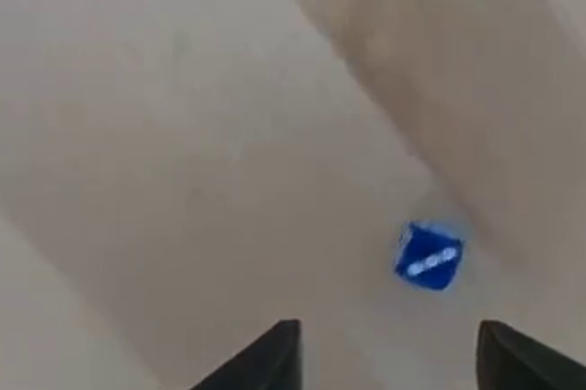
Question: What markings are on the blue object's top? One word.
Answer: Dots

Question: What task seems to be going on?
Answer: The gripper seems to be moving in to pick up a small object.

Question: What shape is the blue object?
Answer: A small cube

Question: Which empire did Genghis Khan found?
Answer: The Mongol Empire

